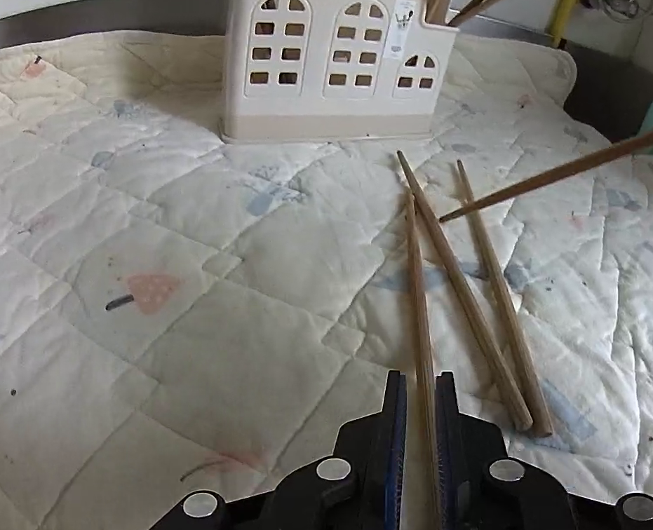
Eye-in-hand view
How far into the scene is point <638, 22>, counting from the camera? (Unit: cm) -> ~51.2 centimeters
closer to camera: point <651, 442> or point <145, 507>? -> Point <145, 507>
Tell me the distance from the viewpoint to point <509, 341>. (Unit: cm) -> ~19.1 centimeters
